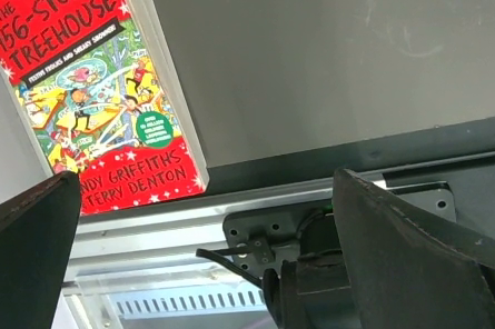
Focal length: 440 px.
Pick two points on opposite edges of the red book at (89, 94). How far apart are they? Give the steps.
True size ≈ 13.2 cm
Edges: (29, 121), (171, 60)
Size in the image = √((171 - 29)² + (121 - 60)²) = 155 px
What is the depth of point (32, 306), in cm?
11.0
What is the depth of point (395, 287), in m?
0.099
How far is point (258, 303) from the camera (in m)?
0.446
